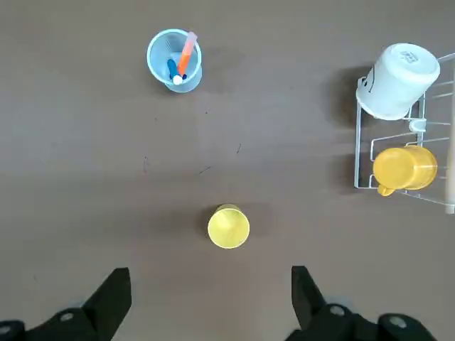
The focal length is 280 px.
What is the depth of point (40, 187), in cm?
57.3
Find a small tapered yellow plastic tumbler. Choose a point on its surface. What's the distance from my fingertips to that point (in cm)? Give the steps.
Where the fingertips would meet: at (213, 268), depth ≈ 15.6 cm
Small tapered yellow plastic tumbler: at (229, 226), depth ≈ 53.0 cm
Ahead = object depth - fingertip depth = 53.0 - 15.6 = 37.4 cm
Right of the fingertips ≈ 1.0 cm
Down from the fingertips ≈ 5.2 cm
Straight-line distance = sqrt(ahead^2 + right^2 + down^2) = sqrt(37.4^2 + 1.0^2 + 5.2^2) = 37.8 cm
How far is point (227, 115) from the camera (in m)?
0.559
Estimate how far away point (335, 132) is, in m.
0.564
